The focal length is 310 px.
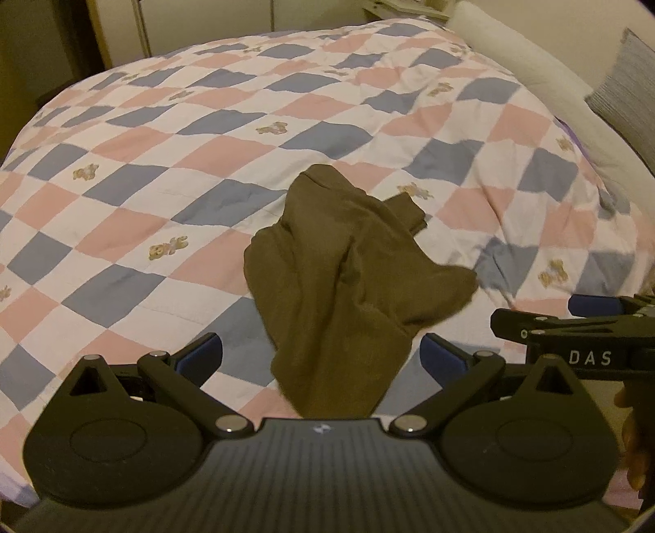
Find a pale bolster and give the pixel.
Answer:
(532, 70)

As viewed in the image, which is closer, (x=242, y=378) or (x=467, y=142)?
(x=242, y=378)

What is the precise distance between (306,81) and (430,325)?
736mm

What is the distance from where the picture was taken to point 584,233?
479 mm

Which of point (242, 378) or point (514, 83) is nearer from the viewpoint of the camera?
point (242, 378)

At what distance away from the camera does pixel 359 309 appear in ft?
1.330

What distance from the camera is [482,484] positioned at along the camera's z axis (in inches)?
1.52

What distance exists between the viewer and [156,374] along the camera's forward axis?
0.254ft

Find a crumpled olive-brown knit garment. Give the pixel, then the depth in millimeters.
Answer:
[344,295], 432 millimeters

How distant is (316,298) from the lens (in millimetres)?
392

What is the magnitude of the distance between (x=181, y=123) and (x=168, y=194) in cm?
25.3

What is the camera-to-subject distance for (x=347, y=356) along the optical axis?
390mm

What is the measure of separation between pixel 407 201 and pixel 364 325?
0.257 meters

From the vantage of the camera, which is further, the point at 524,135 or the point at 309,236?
the point at 524,135

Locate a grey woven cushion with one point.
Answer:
(631, 86)

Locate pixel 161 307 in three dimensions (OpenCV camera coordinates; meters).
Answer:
(-0.253, 0.069, 0.430)

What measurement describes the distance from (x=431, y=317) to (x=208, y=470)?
42.1cm

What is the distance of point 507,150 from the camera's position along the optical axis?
55.7 centimetres

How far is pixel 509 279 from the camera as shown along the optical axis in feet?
1.604

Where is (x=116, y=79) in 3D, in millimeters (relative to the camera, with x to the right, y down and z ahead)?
(-788, -700, 810)
